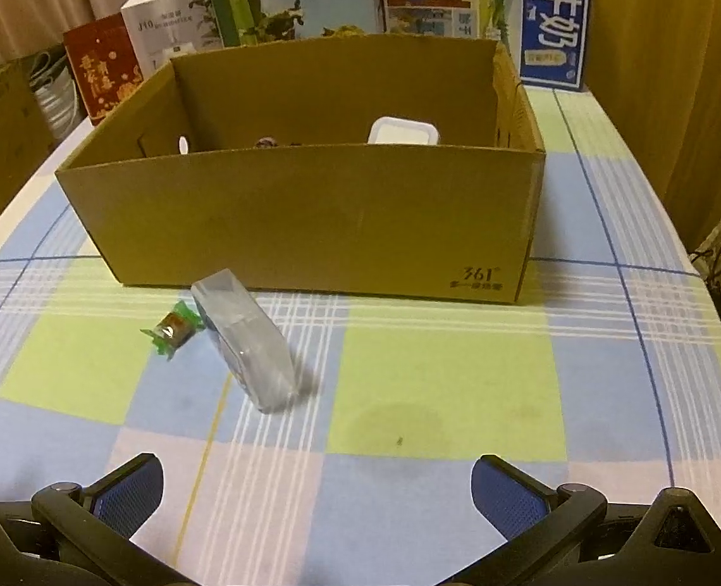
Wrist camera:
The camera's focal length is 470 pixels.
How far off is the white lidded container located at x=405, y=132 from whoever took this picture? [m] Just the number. 0.416
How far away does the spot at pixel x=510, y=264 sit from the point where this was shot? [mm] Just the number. 313
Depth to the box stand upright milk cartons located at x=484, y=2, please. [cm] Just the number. 53.1
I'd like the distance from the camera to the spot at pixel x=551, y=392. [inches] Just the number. 11.5
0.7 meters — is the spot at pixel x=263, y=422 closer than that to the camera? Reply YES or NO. YES
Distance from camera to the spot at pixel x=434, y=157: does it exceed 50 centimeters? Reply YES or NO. NO
